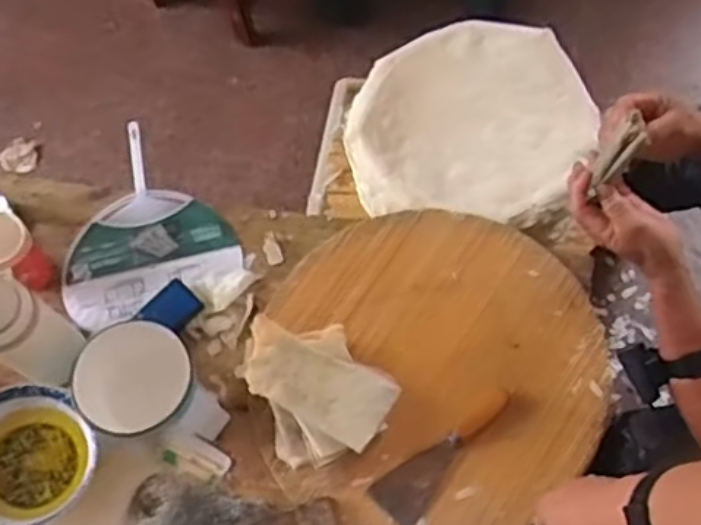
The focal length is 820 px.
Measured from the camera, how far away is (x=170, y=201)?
46.71 inches

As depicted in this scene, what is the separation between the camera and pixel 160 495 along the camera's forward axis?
38.06 inches

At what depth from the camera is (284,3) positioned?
1.964 m

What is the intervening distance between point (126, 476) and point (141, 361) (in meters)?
0.141

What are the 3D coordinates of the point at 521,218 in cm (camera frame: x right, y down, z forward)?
(25.0, -6.1, 119.3)

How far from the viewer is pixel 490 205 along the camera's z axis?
1.252 meters

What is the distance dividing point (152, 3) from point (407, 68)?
35.64 inches

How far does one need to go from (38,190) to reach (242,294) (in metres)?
0.330

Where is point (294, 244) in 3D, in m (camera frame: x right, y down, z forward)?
(-0.072, -0.019, 1.129)

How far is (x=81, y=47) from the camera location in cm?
197.4

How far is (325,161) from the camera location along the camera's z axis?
145.2 cm

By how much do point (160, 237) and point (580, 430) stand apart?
2.039ft

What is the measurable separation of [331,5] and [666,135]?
1.149 metres

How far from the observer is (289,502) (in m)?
0.978

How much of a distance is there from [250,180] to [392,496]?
1.025m

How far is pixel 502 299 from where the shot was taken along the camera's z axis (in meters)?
1.036

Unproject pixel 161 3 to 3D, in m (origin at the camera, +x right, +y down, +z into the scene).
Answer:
(-0.419, -0.573, 2.019)

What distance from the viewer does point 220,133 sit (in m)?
1.845
